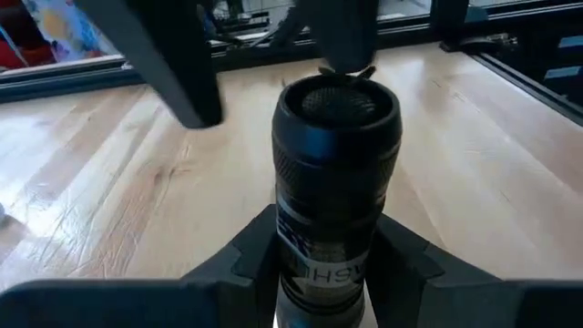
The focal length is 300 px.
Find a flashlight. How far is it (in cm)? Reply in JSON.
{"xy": [332, 182], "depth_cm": 6.5}
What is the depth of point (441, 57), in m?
0.39
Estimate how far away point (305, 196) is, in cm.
6.9
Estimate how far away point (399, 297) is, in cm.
7.3
